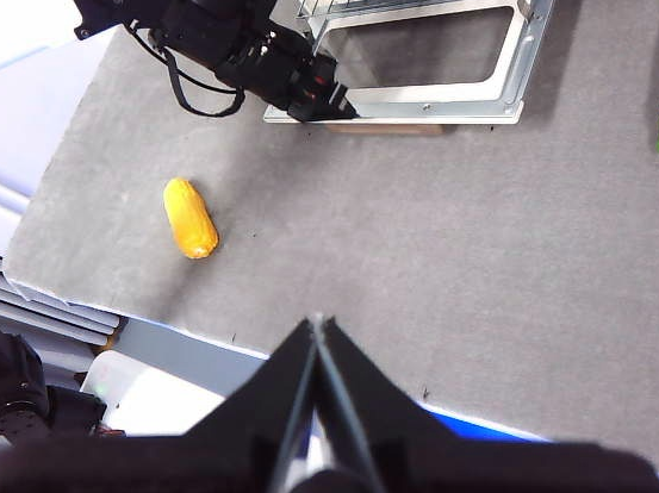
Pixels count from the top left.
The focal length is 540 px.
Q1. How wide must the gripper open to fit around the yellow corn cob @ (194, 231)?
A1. 1.8 in

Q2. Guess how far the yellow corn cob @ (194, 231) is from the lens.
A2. 23.9 in

